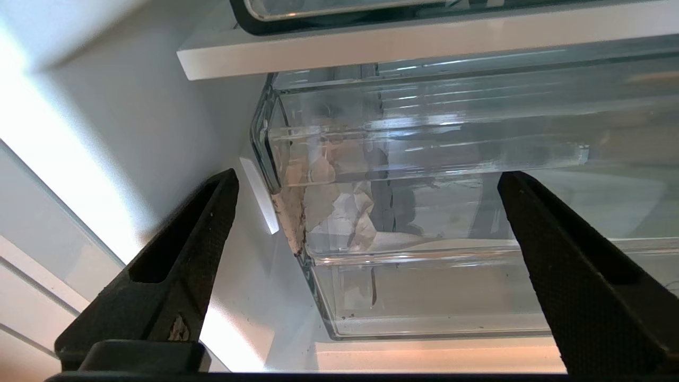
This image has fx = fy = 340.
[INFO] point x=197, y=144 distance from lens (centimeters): 11.1
